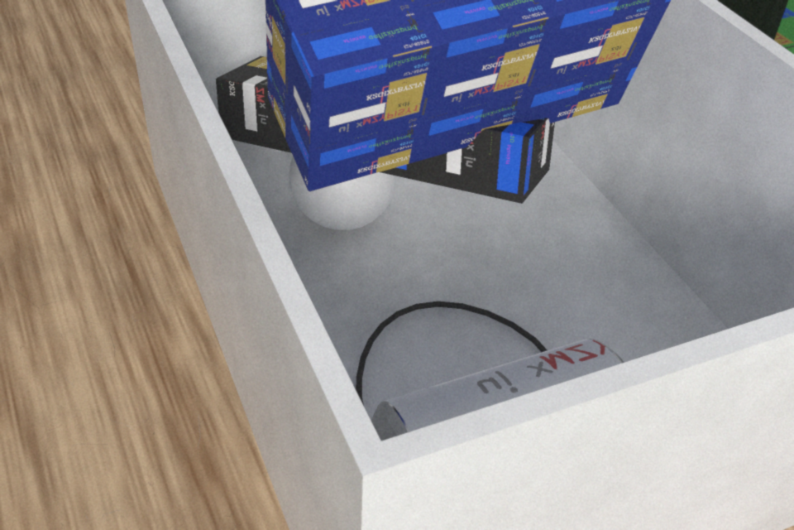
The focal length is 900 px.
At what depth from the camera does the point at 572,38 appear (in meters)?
0.435

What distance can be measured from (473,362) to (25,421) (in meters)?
0.248

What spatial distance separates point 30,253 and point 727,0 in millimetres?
2448

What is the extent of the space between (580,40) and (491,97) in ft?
0.165

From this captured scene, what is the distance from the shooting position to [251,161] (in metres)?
0.657

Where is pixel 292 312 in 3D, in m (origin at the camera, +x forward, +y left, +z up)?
(0.316, 0.036, -0.017)

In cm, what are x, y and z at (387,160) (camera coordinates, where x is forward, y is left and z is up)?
(46.4, 0.5, 5.4)

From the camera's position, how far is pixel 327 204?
565 mm

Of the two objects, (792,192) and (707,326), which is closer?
(792,192)

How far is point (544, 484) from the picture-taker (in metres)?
0.318

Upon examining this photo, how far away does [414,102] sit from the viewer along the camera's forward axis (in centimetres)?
42.9

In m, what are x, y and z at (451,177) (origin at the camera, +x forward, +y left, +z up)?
(0.497, -0.030, 0.048)

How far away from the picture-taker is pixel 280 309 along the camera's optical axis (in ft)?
1.066

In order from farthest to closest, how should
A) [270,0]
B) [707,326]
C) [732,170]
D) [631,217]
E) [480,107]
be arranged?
[631,217] > [707,326] > [732,170] > [480,107] > [270,0]

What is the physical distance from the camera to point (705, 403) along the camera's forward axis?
1.073 ft

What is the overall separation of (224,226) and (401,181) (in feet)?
0.857

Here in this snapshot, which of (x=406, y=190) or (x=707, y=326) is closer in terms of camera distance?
(x=707, y=326)

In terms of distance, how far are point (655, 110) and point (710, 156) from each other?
0.054 meters

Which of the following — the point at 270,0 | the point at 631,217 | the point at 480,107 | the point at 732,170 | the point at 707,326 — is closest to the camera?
the point at 270,0

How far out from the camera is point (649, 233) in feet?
1.984

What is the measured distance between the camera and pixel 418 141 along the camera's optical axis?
0.460 meters

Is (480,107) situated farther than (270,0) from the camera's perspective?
Yes

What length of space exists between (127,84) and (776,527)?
0.567m
